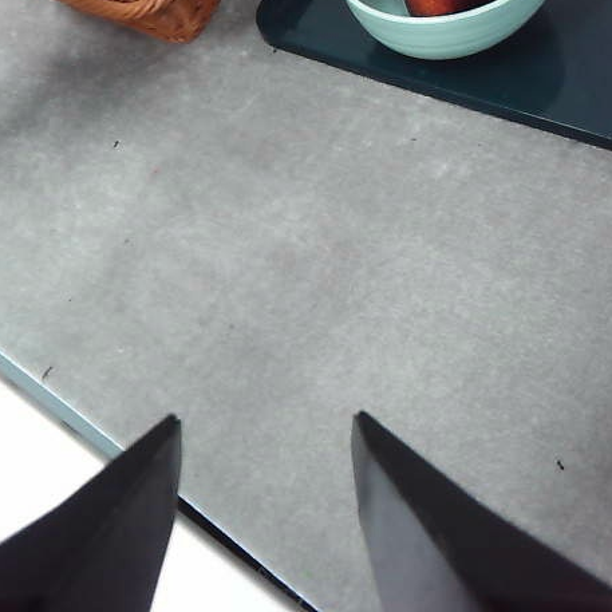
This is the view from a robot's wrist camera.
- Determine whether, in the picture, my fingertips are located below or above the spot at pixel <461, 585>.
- The fingertips appear above the spot at pixel <461, 585> in the picture.
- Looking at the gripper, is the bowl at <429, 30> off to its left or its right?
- Pretty sure it's right.
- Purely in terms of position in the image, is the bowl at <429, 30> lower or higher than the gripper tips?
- In the image, the bowl at <429, 30> appears higher than the gripper tips.
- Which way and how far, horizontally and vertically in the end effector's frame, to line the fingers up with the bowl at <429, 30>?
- It's 3.1 in right and 3.3 in up.
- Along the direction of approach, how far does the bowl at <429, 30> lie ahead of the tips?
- The bowl at <429, 30> is 8.2 in ahead.
